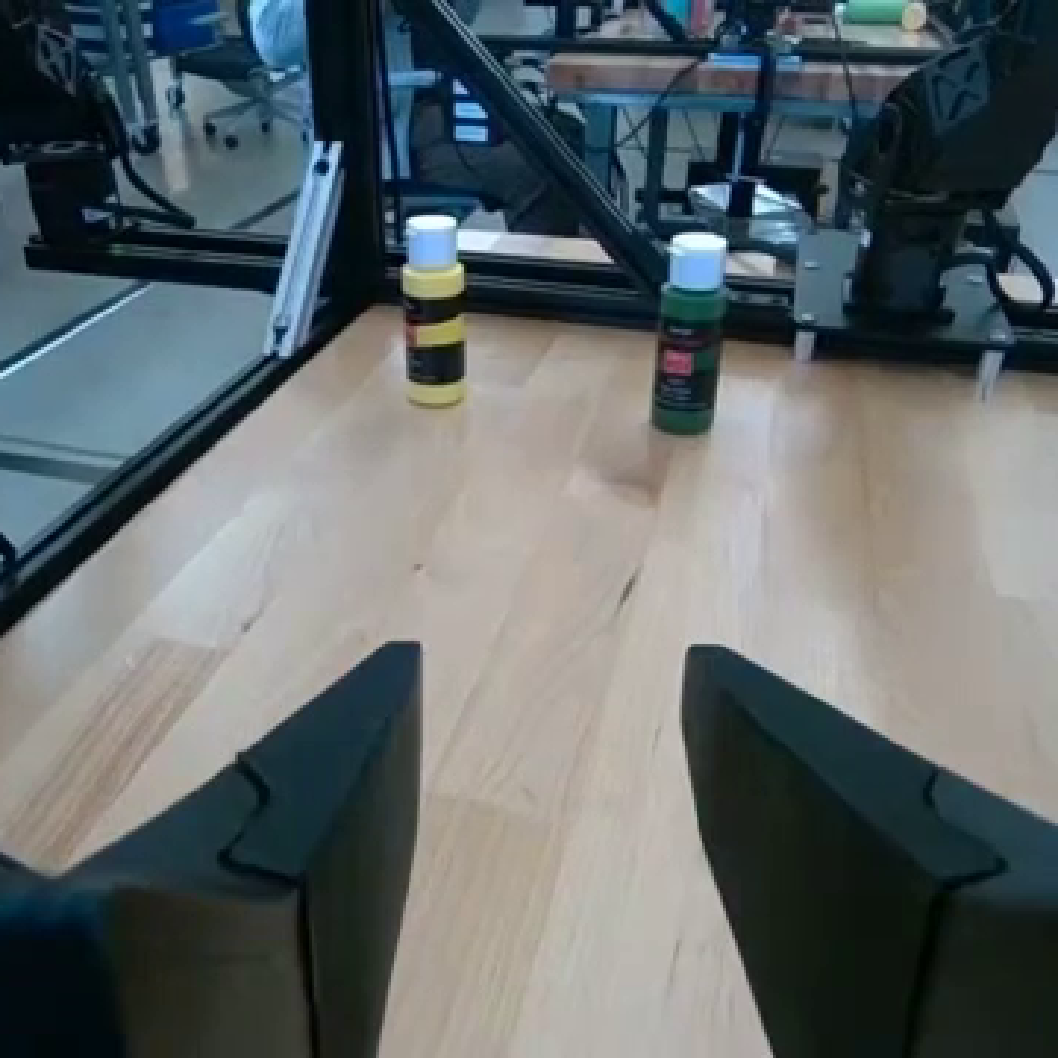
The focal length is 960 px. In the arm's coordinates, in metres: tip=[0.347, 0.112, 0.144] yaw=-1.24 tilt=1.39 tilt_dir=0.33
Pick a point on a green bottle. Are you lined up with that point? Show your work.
Green bottle: pixel (695, 333)
Spot straight below the gripper: below the image
Error right in the image ≈ 0.098 m
Error up in the image ≈ 0.375 m
Image right, in the arm's axes = (cos(yaw), sin(yaw)) = (cos(-1.24), sin(-1.24)) = (0.325, -0.946)
Image up, in the arm's axes = (-sin(yaw), cos(yaw)) = (0.946, 0.325)
Move = error right · image right + error up · image up = 0.098 · (0.325, -0.946) + 0.375 · (0.946, 0.325) = (0.387, 0.029) m
Target = tip + move = (0.347, 0.112) + (0.387, 0.029) = (0.734, 0.141) m
Length of the move = √(0.387² + 0.029²) = 0.388 m
Lined up (within 0.02 m)? 0.388 ≥ 0.02, so no
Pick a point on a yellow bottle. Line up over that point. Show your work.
Yellow bottle: pixel (433, 310)
Spot straight below the gripper: below the image
Error right in the image ≈ -0.034 m
Error up in the image ≈ 0.410 m
Image right, in the arm's axes = (cos(yaw), sin(yaw)) = (cos(-1.24), sin(-1.24)) = (0.325, -0.946)
Image up, in the arm's axes = (-sin(yaw), cos(yaw)) = (0.946, 0.325)
Move = error right · image right + error up · image up = -0.034 · (0.325, -0.946) + 0.410 · (0.946, 0.325) = (0.377, 0.165) m
Target = tip + move = (0.347, 0.112) + (0.377, 0.165) = (0.724, 0.277) m
Length of the move = √(0.377² + 0.165²) = 0.412 m
Already lined up (within 0.02 m)? 0.412 ≥ 0.02, so no
